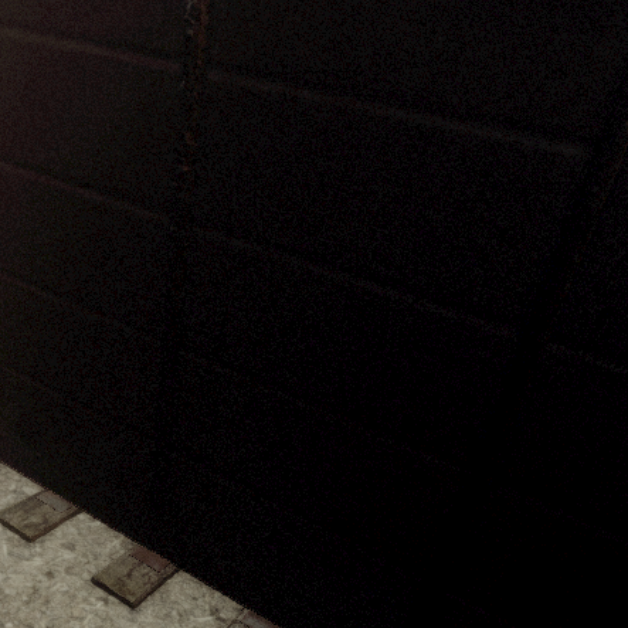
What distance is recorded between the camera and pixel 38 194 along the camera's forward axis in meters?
2.20

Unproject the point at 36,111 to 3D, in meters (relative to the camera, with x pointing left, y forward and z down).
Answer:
(1.10, 2.10, -0.79)

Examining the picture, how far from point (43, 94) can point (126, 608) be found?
313 centimetres

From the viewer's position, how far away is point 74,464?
97.5 inches

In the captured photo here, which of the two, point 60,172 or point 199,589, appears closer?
point 60,172

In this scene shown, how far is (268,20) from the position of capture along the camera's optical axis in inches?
60.6

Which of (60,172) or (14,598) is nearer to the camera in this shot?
(60,172)

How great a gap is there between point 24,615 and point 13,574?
0.36 m

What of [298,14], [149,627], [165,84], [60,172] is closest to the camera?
[298,14]

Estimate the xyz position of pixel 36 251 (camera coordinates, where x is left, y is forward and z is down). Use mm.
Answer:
(1233, 2280, -255)

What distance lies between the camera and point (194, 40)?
1.63m

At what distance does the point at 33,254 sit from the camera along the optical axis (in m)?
2.29

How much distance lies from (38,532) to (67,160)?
300 centimetres

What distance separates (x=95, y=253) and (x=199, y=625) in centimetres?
263

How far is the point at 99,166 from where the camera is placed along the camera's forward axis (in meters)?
1.99

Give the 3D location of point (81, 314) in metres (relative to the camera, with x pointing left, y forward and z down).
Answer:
(1.03, 2.22, 0.02)

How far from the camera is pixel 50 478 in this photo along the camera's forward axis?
103 inches

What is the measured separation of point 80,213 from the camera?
6.87 feet

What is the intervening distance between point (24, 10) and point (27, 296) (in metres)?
1.16

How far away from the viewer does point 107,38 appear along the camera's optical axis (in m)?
1.86

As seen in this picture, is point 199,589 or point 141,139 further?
point 199,589

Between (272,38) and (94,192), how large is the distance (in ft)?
3.19

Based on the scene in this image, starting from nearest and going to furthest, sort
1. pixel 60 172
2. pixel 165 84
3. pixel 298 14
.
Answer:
pixel 298 14 < pixel 165 84 < pixel 60 172
